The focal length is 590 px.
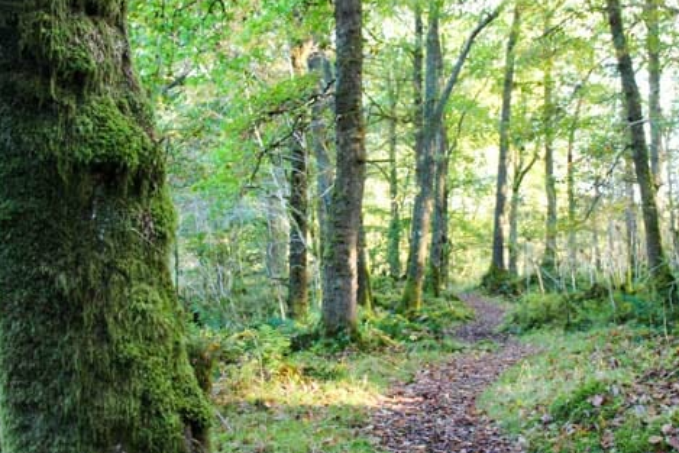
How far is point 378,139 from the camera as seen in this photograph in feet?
84.8

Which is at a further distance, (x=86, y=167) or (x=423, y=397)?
(x=423, y=397)

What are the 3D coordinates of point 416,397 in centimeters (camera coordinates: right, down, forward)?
(109, 238, 829)

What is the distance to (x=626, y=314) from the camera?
11891mm

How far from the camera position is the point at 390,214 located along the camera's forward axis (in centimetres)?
2858

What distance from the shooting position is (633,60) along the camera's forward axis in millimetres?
13710

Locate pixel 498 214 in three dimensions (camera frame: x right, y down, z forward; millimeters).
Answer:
(6398, -465, 23170)

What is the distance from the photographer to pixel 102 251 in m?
2.05

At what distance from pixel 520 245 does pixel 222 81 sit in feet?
80.7

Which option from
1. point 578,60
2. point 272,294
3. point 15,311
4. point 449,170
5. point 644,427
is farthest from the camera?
point 449,170

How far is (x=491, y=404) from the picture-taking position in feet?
24.9

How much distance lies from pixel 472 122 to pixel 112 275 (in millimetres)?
24358

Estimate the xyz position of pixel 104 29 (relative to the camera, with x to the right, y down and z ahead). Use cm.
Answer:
(-83, -71, 223)

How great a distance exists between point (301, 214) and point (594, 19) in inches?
331

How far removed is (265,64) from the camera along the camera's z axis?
1406 cm

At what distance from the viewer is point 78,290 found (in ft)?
6.59

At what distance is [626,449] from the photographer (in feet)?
16.5

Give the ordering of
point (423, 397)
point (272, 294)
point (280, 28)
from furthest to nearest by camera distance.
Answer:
point (272, 294) > point (280, 28) > point (423, 397)

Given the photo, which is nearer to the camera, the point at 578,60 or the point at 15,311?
the point at 15,311

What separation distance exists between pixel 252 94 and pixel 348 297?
4.50 metres

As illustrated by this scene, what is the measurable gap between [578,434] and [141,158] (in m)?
5.16

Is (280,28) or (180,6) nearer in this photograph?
(180,6)

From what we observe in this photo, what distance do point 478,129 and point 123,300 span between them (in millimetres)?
24378
